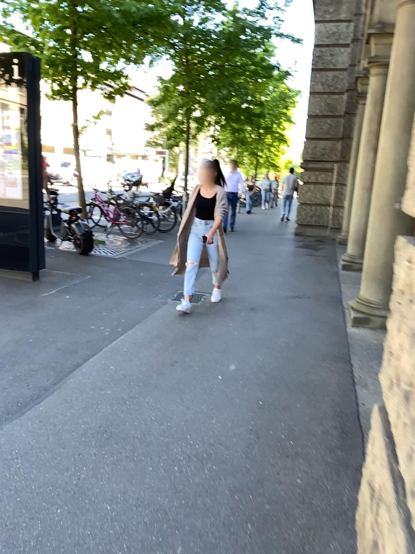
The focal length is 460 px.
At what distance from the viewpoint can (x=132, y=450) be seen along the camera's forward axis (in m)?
2.36

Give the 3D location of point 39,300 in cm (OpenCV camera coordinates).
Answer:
(-176, 26, 481)

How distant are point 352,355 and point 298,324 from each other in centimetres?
83

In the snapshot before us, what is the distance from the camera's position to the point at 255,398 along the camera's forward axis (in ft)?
9.78

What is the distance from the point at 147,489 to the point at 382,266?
3.48 m

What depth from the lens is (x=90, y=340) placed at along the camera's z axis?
3.84 m

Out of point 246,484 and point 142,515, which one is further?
point 246,484

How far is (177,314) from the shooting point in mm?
4812

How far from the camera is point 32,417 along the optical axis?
2.60 metres

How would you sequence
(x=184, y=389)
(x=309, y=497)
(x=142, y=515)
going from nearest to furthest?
(x=142, y=515)
(x=309, y=497)
(x=184, y=389)

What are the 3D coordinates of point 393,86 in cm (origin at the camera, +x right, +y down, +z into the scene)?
(169, -172, 423)

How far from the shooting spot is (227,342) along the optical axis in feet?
13.2

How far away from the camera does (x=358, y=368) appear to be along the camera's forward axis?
11.5 ft

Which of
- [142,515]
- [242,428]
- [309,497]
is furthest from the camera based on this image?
[242,428]

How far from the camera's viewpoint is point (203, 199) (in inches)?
190

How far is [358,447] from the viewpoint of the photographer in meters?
2.46

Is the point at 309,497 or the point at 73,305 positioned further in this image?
the point at 73,305

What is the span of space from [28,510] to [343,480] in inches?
55.4

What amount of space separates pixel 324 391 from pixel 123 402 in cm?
132

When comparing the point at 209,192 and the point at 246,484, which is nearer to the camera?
the point at 246,484

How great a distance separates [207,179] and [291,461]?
3121 mm

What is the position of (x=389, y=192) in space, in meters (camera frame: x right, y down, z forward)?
(1.67, -0.76, 4.28)

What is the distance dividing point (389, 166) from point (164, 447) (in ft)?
10.8
